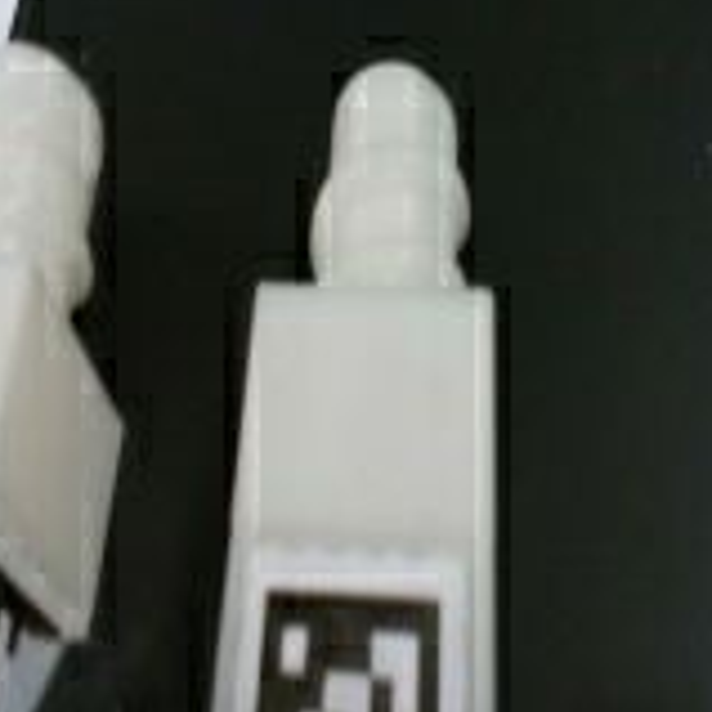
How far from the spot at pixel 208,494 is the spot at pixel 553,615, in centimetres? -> 5.5 centimetres or so.
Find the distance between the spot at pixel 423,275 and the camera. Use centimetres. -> I'd say 9.7 centimetres.
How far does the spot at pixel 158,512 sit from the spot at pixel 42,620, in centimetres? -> 2.0 centimetres
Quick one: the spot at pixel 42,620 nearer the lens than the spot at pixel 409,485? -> No.
